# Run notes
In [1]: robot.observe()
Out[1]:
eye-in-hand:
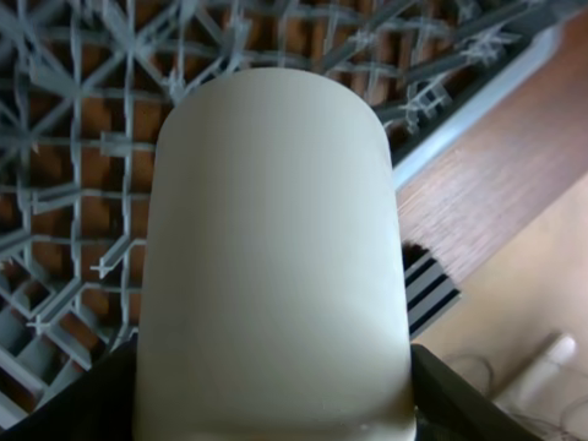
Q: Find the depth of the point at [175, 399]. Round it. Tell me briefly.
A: Somewhere near 7 cm.
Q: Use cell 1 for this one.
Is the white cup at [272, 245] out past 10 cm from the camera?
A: no
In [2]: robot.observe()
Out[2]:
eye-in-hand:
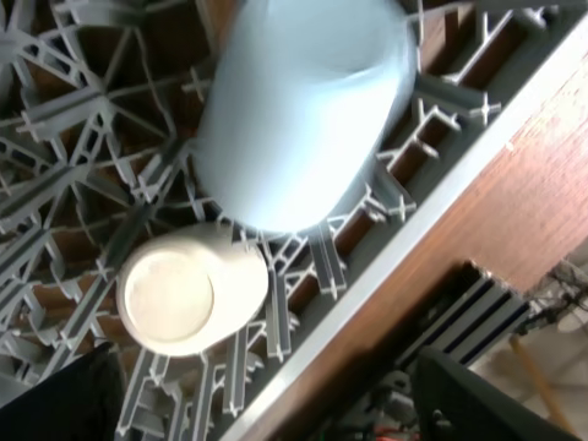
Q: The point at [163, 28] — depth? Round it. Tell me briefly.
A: Somewhere near 22 cm.
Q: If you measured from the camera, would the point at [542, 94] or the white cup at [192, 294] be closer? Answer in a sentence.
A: I'd say the white cup at [192, 294].
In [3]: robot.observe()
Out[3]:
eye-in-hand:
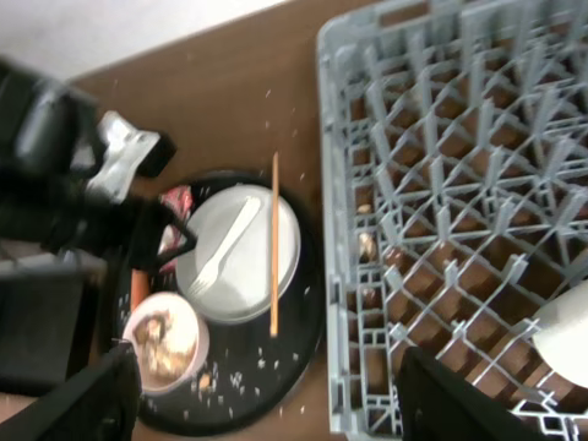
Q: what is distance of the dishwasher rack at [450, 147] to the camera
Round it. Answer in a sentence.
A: I'd say 49 cm.
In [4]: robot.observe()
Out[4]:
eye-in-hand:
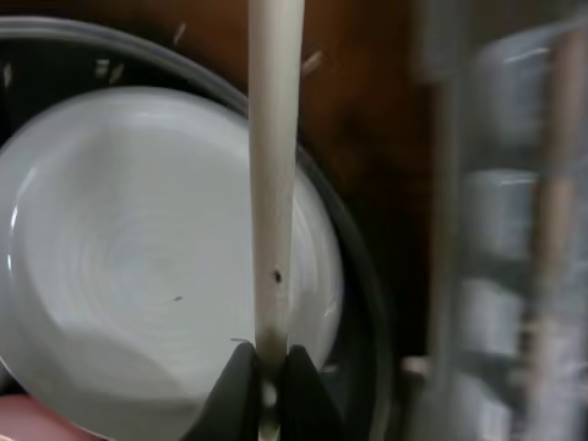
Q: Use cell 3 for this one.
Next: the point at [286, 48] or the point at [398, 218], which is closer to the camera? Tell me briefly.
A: The point at [398, 218], by the look of it.
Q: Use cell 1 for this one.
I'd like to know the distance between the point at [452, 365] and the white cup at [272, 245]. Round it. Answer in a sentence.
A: I'd say 160 cm.
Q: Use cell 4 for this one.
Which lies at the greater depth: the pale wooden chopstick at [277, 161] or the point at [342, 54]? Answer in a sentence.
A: The point at [342, 54] is further.
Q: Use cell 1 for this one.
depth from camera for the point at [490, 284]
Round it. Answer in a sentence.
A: The depth is 143 cm.
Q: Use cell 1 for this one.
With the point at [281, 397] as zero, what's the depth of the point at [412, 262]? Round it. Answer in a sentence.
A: The point at [412, 262] is farther by 31 cm.
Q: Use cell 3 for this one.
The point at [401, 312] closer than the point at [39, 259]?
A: yes
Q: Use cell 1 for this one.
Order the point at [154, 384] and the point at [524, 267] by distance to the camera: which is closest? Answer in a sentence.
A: The point at [154, 384] is in front.
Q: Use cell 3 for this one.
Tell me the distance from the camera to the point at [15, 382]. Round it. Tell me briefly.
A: Looks like 61 cm.
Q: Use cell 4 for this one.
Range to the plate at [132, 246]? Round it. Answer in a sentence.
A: That's 21 cm.
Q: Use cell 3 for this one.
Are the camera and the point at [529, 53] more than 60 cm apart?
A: no
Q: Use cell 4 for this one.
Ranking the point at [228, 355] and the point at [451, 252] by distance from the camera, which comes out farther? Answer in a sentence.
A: It's the point at [228, 355].
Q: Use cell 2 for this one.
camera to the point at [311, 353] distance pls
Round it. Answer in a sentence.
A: It's about 31 cm away.
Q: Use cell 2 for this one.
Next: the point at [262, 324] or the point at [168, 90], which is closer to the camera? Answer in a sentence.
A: The point at [168, 90] is nearer.
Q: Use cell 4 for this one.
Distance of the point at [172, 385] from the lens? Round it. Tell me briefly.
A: Maybe 23 cm.
